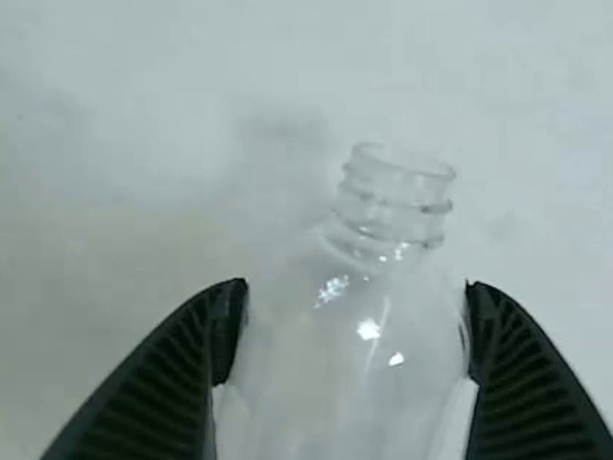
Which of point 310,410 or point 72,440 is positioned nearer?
point 72,440

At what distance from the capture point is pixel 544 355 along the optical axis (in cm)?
10.4

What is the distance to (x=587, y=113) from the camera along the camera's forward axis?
0.140 m

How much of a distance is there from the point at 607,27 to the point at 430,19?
0.038 metres

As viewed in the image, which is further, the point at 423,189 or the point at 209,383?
the point at 423,189

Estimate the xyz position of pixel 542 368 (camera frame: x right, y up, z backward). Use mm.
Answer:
(37, -22, -102)

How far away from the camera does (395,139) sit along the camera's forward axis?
0.457 feet

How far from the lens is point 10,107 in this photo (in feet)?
0.442

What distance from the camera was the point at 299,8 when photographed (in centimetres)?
13.3

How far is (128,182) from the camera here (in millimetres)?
139

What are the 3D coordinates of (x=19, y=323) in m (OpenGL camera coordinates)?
(-0.060, -0.020, -0.144)

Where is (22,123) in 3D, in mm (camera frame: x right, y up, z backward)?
(-56, 21, -135)

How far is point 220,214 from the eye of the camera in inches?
5.55

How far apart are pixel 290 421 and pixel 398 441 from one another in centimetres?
2.5

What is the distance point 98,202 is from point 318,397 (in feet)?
0.201

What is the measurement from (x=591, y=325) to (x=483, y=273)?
1.19 inches

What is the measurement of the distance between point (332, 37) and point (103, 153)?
5.2cm

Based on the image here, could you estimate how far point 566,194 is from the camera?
0.472 ft

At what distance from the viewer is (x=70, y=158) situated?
13.7cm
